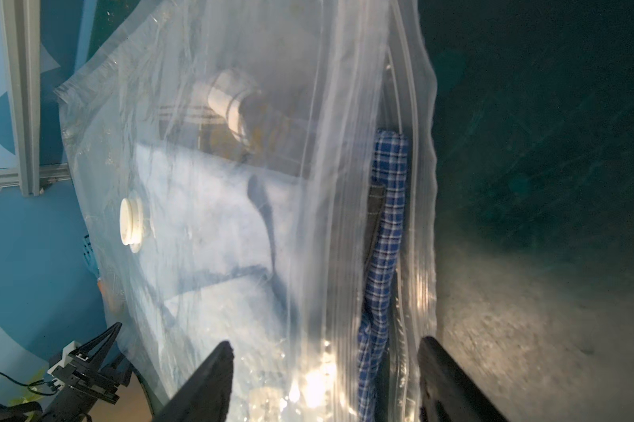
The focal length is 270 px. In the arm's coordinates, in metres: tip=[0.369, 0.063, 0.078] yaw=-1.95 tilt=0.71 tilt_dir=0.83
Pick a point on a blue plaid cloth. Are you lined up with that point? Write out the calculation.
Blue plaid cloth: at (384, 230)
Going straight down, the gripper lands at: (378, 303)
Error right in the image: about -0.001 m
Error up in the image: about 0.035 m
Image right, in the arm's axes = (cos(yaw), sin(yaw)) = (cos(-1.95), sin(-1.95)) = (-0.370, -0.929)
Image up, in the arm's axes = (-sin(yaw), cos(yaw)) = (0.929, -0.370)
Move = error right * image right + error up * image up = -0.001 * (-0.370, -0.929) + 0.035 * (0.929, -0.370) = (0.033, -0.012) m
New position = tip + move = (0.369, 0.063) + (0.033, -0.012) = (0.402, 0.051) m
Length of the move = sqrt(0.033^2 + (-0.012)^2) = 0.035 m
Lined up (within 0.02 m)? 0.035 >= 0.02, so no
